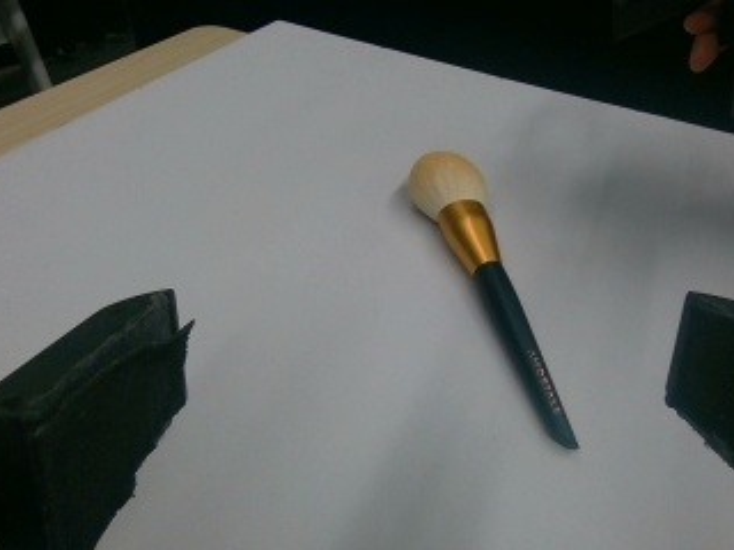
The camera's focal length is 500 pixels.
- The gold ferrule seen at [466, 230] less wide than 1 cm?
[1] No
[2] Yes
- 1
- If I drew a straight line from the makeup brush seen at [446, 184] to the gold ferrule seen at [466, 230], how long would it be?
[1] 3.3 cm
[2] 6.1 cm
[3] 11.3 cm
- 1
